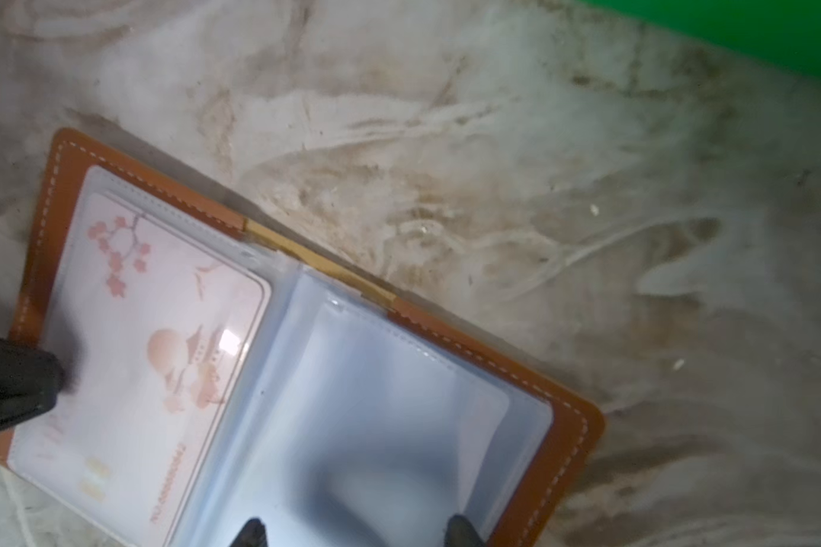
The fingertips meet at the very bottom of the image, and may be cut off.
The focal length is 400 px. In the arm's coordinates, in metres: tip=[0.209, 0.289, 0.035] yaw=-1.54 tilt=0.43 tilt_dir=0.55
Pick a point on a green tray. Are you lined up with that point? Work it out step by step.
Green tray: at (782, 16)
Going straight down, the gripper lands at: (362, 512)
Gap right in the picture ≈ 0.087 m
Gap up in the picture ≈ 0.107 m
Picture right, in the arm's axes = (cos(yaw), sin(yaw)) = (cos(-1.54), sin(-1.54)) = (0.031, -1.000)
Picture up, in the arm's axes = (-sin(yaw), cos(yaw)) = (1.000, 0.031)
Move = gap right · picture right + gap up · picture up = 0.087 · (0.031, -1.000) + 0.107 · (1.000, 0.031) = (0.110, -0.084) m
Target = tip + move = (0.209, 0.289) + (0.110, -0.084) = (0.319, 0.205) m
Distance to move = √(0.110² + (-0.084)²) = 0.138 m
Lined up (within 0.02 m)? 0.138 ≥ 0.02, so no
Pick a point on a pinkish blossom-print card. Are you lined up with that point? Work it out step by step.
Pinkish blossom-print card: at (154, 379)
Going straight down, the gripper lands at: (362, 512)
Gap right in the picture ≈ -0.058 m
Gap up in the picture ≈ 0.032 m
Picture right, in the arm's axes = (cos(yaw), sin(yaw)) = (cos(-1.54), sin(-1.54)) = (0.031, -1.000)
Picture up, in the arm's axes = (-sin(yaw), cos(yaw)) = (1.000, 0.031)
Move = gap right · picture right + gap up · picture up = -0.058 · (0.031, -1.000) + 0.032 · (1.000, 0.031) = (0.030, 0.059) m
Target = tip + move = (0.209, 0.289) + (0.030, 0.059) = (0.239, 0.348) m
Distance to move = √(0.030² + 0.059²) = 0.066 m
Lined up (within 0.02 m)? 0.066 ≥ 0.02, so no
